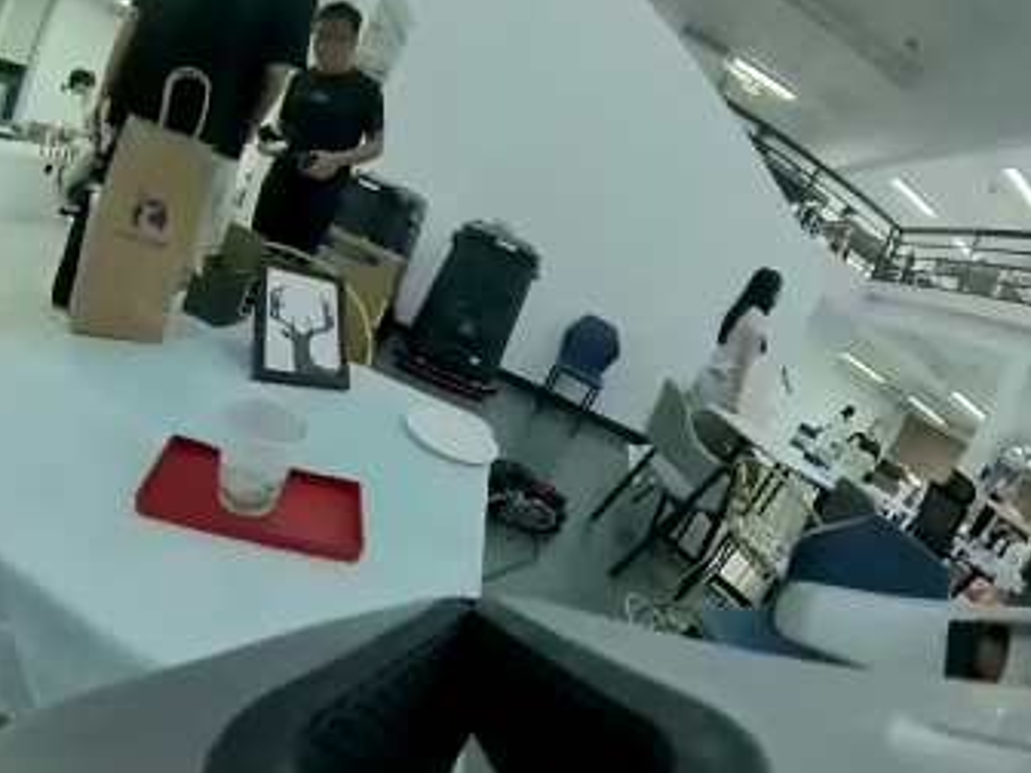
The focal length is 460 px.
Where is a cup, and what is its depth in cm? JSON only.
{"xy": [250, 440], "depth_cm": 34.3}
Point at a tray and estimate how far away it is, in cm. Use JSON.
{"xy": [317, 513], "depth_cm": 41.6}
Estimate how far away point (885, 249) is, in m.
3.952
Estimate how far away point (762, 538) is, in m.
1.412
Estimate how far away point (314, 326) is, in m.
0.696
